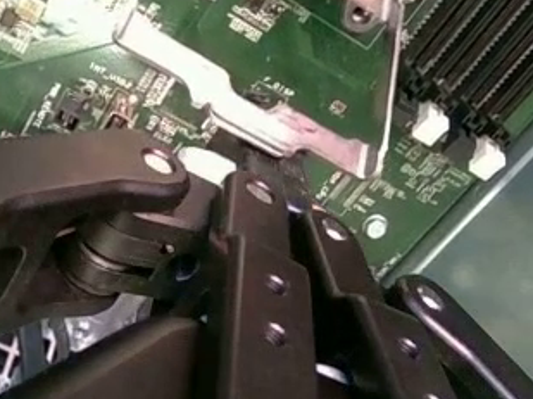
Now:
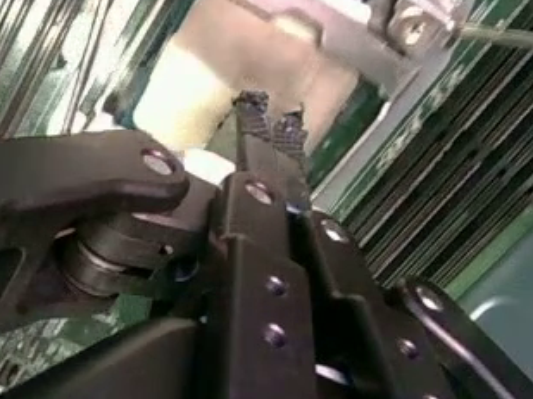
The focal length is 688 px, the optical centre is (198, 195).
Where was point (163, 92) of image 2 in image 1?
out of view
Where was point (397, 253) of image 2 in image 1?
out of view
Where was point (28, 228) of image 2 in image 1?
on the gripper
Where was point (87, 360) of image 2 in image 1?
on the gripper
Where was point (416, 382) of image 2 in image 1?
on the gripper
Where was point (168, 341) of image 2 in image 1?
on the gripper
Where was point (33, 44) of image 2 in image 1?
out of view
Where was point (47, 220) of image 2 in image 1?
on the gripper
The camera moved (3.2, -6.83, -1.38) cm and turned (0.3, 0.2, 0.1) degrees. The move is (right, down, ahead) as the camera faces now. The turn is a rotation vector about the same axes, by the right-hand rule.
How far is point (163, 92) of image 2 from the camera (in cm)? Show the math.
Match in image 1: out of view, so can't triangulate
Depth ≈ 16.1 cm
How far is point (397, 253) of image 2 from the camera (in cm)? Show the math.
Match in image 1: out of view, so can't triangulate
Depth ≈ 19.1 cm
